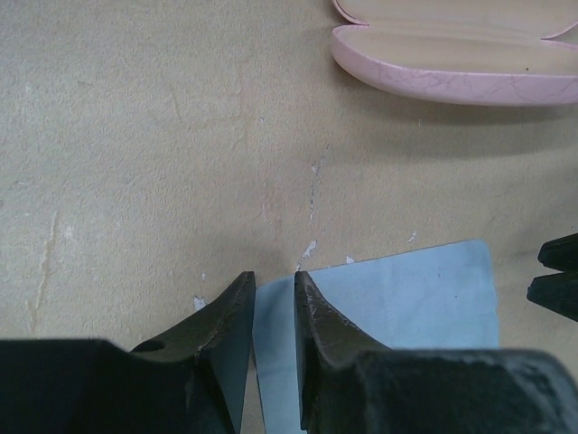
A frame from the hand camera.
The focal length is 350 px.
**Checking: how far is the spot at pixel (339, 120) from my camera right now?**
Around 16.7 centimetres.

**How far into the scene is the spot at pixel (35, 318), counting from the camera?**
Roughly 12.9 centimetres from the viewpoint.

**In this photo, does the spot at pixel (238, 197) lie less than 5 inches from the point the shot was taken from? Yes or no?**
no

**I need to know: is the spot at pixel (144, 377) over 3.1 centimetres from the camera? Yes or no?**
yes

